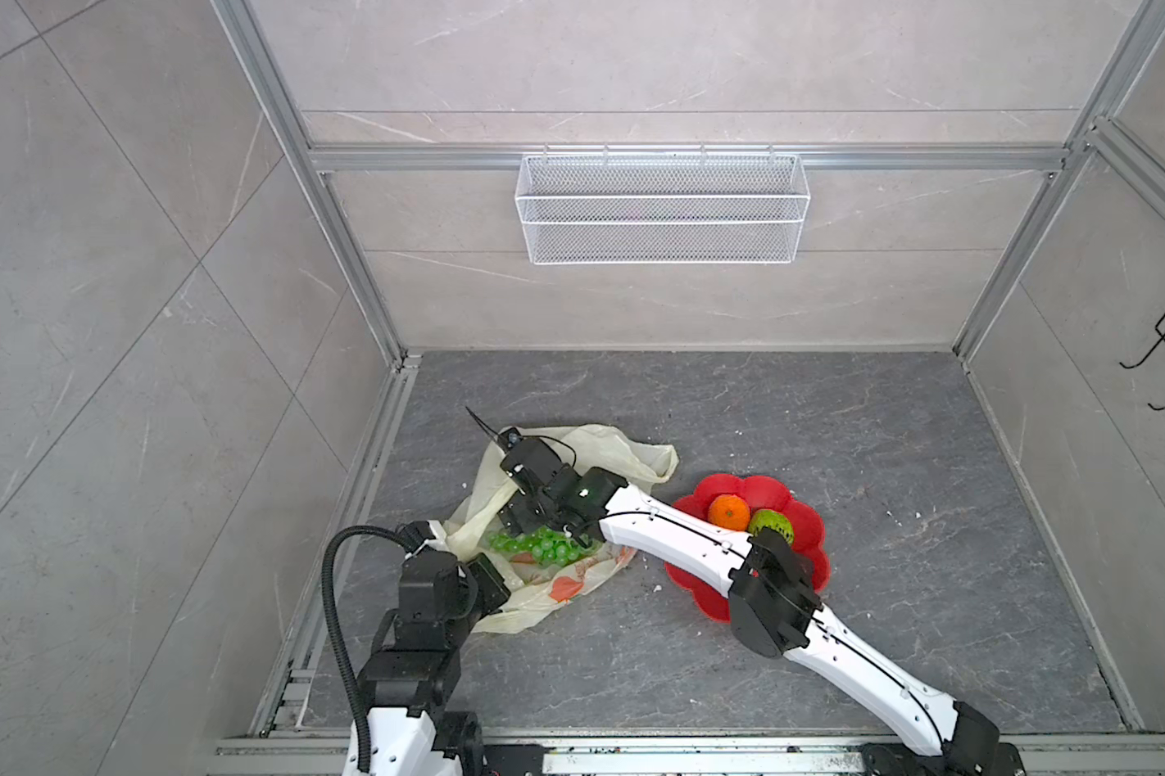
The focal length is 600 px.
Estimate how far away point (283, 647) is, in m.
0.91
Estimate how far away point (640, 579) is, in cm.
92.4
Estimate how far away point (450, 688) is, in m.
0.60
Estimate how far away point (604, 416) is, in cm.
112.6
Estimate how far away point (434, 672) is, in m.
0.57
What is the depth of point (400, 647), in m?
0.61
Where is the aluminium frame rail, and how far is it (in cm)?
(405, 364), 124.3 cm
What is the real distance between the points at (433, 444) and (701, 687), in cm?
62.3
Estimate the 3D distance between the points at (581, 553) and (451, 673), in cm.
33.3
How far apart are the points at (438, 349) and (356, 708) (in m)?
0.82
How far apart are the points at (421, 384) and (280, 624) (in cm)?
47.7
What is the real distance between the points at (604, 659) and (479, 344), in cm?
70.4
